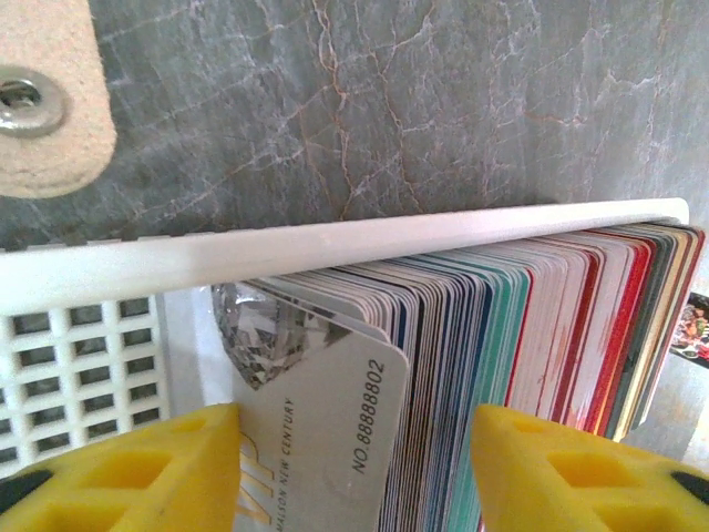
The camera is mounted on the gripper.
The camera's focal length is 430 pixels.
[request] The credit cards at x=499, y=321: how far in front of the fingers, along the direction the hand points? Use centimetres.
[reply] 0.9cm or so.
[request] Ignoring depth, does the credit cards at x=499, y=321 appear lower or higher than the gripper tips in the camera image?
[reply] The credit cards at x=499, y=321 is higher in the camera image.
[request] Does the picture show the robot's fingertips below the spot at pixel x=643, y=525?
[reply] No.
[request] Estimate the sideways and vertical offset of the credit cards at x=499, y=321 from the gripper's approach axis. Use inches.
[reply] You'd move 1.2in to the right and 0.8in up.
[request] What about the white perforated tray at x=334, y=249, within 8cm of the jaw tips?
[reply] Yes.
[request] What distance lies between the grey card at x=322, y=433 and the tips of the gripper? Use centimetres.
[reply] Around 1.9cm, I'd say.
